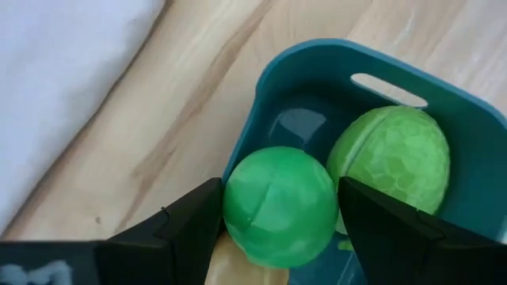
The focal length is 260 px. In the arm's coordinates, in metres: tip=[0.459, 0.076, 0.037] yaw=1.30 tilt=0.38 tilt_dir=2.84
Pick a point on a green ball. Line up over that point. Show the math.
Green ball: pixel (280, 205)
Spot straight below the gripper: (279, 186)
Gap right in the picture ≈ -0.002 m
Gap up in the picture ≈ -0.001 m
Picture right, in the arm's axes = (cos(yaw), sin(yaw)) = (cos(1.30), sin(1.30)) = (0.267, 0.964)
Picture up, in the arm's axes = (-sin(yaw), cos(yaw)) = (-0.964, 0.267)
Move = gap right * picture right + gap up * picture up = -0.002 * (0.267, 0.964) + (-0.001) * (-0.964, 0.267) = (0.000, -0.002) m
New position = tip + move = (0.459, 0.076) + (0.000, -0.002) = (0.459, 0.074) m
Distance to move = sqrt(0.000^2 + (-0.002)^2) = 0.002 m
Lined up to begin with (within 0.02 m)? 0.002 < 0.02, so yes
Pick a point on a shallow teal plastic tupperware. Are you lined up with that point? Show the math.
Shallow teal plastic tupperware: pixel (310, 101)
Spot straight below the gripper: (279, 186)
Gap right in the picture ≈ 0.020 m
Gap up in the picture ≈ 0.042 m
Picture right, in the arm's axes = (cos(yaw), sin(yaw)) = (cos(1.30), sin(1.30)) = (0.267, 0.964)
Picture up, in the arm's axes = (-sin(yaw), cos(yaw)) = (-0.964, 0.267)
Move = gap right * picture right + gap up * picture up = 0.020 * (0.267, 0.964) + 0.042 * (-0.964, 0.267) = (-0.035, 0.030) m
New position = tip + move = (0.459, 0.076) + (-0.035, 0.030) = (0.424, 0.106) m
Distance to move = sqrt((-0.035)^2 + 0.030^2) = 0.046 m
Lined up (within 0.02 m)? 0.046 >= 0.02, so no
